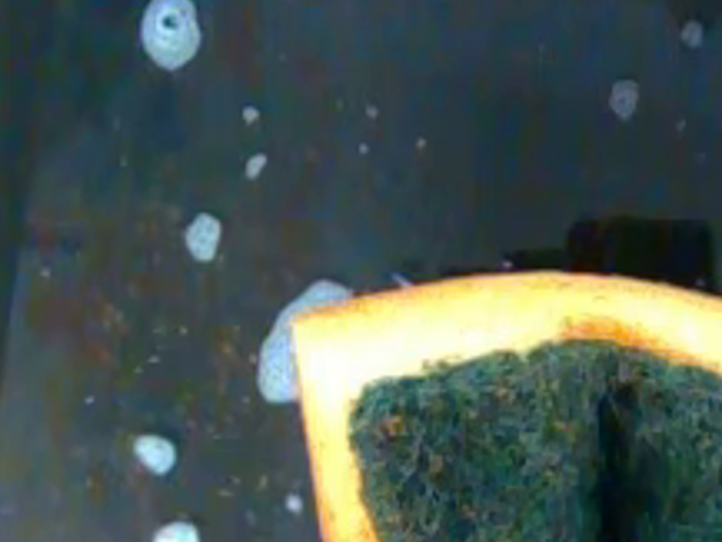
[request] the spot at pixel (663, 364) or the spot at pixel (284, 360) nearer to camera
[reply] spot at pixel (663, 364)
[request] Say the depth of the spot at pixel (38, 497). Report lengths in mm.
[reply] 169
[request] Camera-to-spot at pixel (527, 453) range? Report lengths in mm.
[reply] 88
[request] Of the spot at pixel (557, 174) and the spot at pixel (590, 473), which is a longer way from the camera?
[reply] spot at pixel (557, 174)
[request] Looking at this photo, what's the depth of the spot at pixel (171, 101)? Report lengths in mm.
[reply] 165
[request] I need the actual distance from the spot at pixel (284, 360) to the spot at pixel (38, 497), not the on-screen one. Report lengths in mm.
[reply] 43
